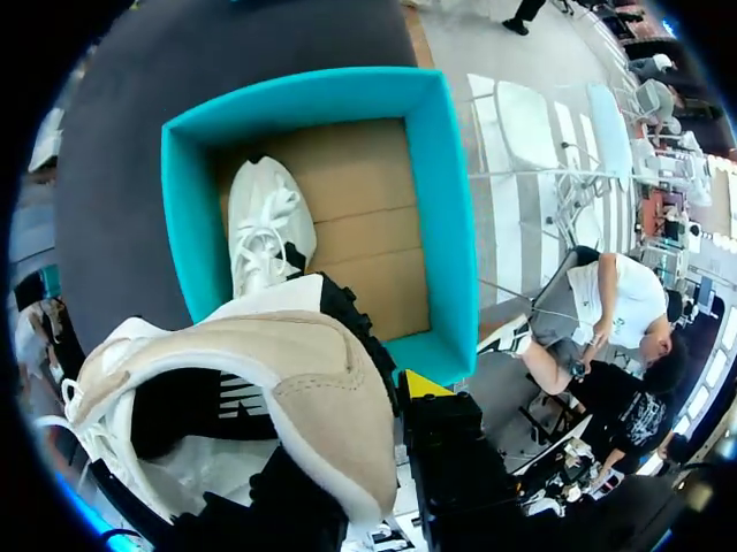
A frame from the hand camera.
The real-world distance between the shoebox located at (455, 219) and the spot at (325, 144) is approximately 0.206 metres.
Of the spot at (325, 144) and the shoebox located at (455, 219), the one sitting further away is the spot at (325, 144).
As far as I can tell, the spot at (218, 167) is 0.260 metres from the camera.
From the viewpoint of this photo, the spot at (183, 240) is 0.179 metres away.
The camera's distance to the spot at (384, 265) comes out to 0.358 metres.
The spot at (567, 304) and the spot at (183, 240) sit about 1.210 metres from each other.
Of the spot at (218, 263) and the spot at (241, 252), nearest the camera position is the spot at (241, 252).
